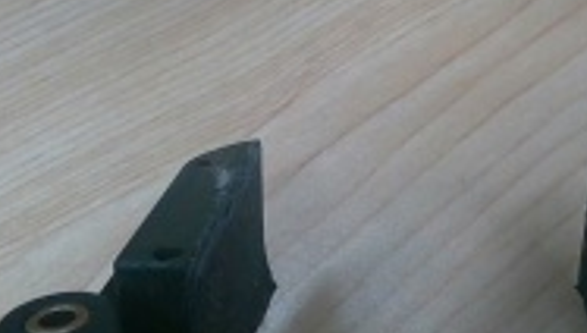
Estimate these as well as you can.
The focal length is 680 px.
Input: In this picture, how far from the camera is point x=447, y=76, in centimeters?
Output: approximately 13.3 cm
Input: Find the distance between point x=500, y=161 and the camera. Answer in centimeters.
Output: approximately 12.2 cm
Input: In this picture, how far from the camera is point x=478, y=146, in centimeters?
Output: approximately 12.4 cm
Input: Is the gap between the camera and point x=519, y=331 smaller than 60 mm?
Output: no
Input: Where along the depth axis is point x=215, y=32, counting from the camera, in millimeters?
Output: approximately 153 mm
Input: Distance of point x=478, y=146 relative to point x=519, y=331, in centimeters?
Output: approximately 3.5 cm
